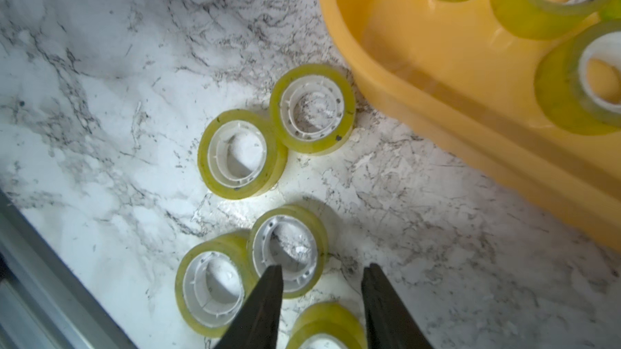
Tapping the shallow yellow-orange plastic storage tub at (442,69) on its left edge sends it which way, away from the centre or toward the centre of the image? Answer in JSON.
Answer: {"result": "away from the centre"}
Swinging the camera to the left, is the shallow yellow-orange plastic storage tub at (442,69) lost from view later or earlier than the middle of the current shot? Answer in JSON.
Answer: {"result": "earlier"}
